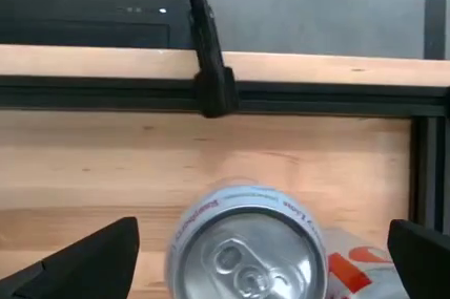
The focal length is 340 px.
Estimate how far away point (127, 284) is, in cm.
9.6
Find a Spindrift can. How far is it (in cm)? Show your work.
Location: (246, 260)
Opposite edges: (166, 270), (326, 270)
Size in the image = 326 − 166 = 160 px
Real size ≈ 5.5 cm
Depth = focal length × real size ÷ size in the image = 340 × 5.5 ÷ 160 = 11.7 cm
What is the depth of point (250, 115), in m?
0.237
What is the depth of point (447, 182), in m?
0.226
